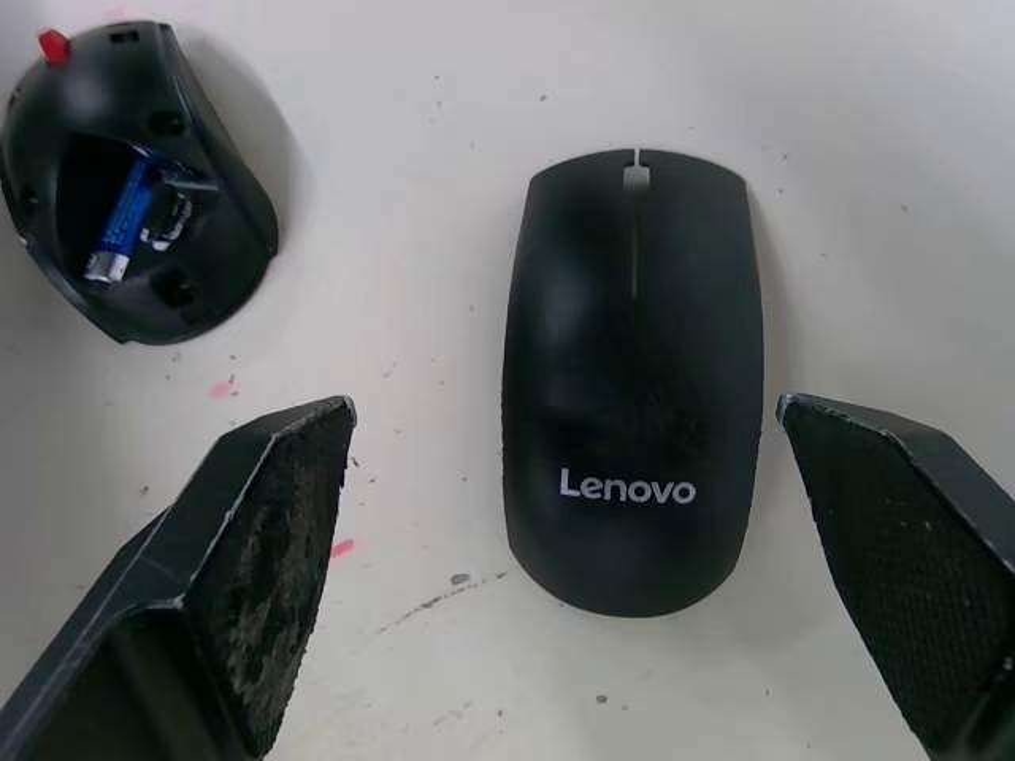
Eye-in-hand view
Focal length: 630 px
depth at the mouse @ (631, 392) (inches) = 5.0
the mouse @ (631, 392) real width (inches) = 2.2
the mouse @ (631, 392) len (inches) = 4.3
